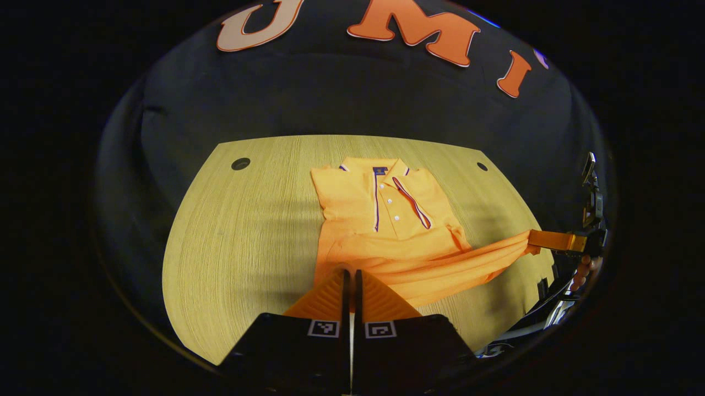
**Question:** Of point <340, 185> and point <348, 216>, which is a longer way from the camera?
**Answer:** I'd go with point <340, 185>.

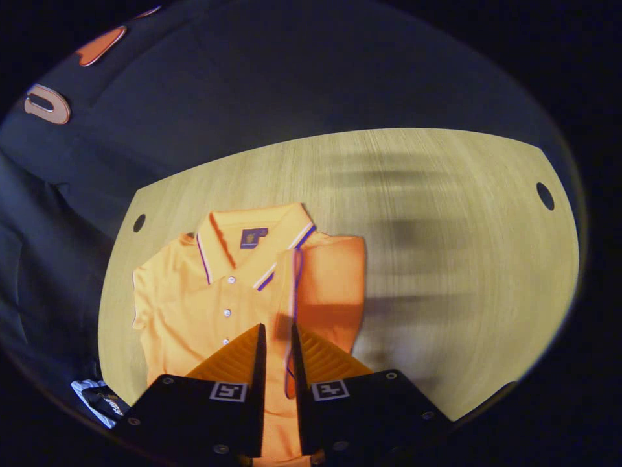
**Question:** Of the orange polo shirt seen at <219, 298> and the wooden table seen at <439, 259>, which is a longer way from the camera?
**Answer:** I'd go with the orange polo shirt.

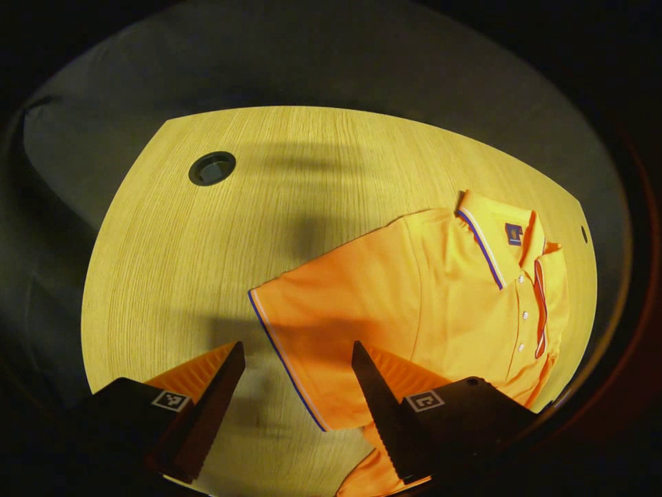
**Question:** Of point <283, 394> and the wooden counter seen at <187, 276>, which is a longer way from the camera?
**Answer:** I'd go with the wooden counter seen at <187, 276>.

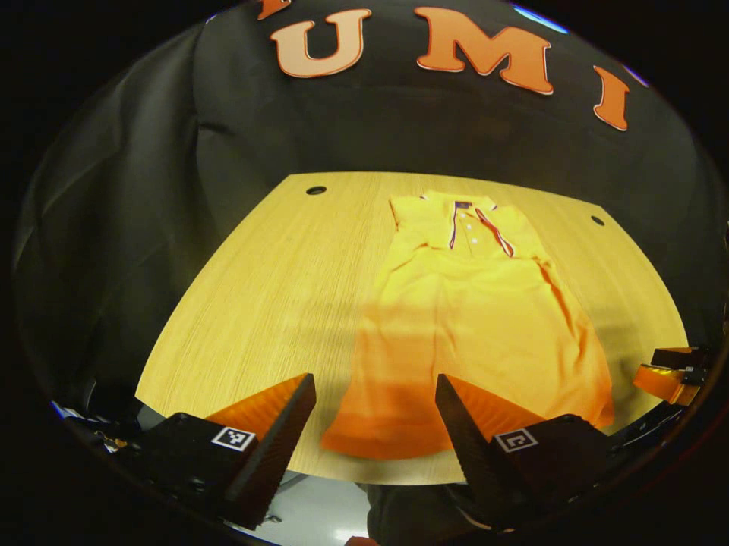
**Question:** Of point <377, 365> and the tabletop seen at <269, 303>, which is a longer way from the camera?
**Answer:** I'd go with the tabletop seen at <269, 303>.

